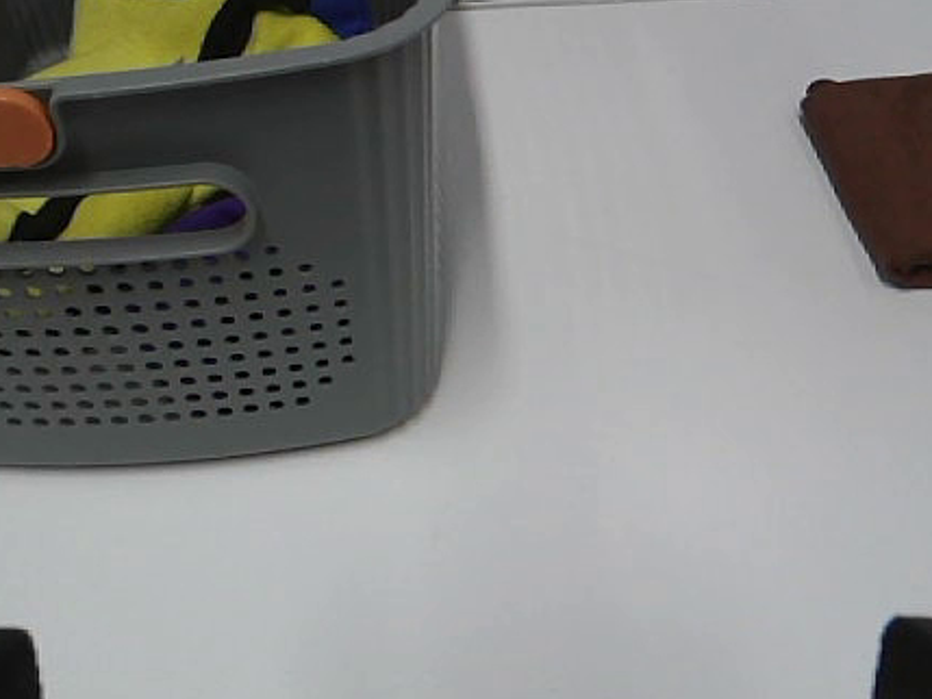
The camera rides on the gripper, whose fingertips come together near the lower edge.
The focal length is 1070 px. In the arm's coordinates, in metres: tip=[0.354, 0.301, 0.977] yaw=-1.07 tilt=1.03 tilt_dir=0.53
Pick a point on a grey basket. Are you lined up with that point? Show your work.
Grey basket: pixel (166, 309)
Spot straight below the gripper: below the image
Offset right in the image ≈ -0.101 m
Offset up in the image ≈ 0.205 m
Image right, in the arm's axes = (cos(yaw), sin(yaw)) = (cos(-1.07), sin(-1.07)) = (0.480, -0.877)
Image up, in the arm's axes = (-sin(yaw), cos(yaw)) = (0.877, 0.480)
Move = offset right · image right + offset up · image up = -0.101 · (0.480, -0.877) + 0.205 · (0.877, 0.480) = (0.131, 0.187) m
Goal = tip + move = (0.354, 0.301) + (0.131, 0.187) = (0.485, 0.488) m
Distance to move = √(0.131² + 0.187²) = 0.228 m
Lined up (within 0.02 m)? 0.228 ≥ 0.02, so no
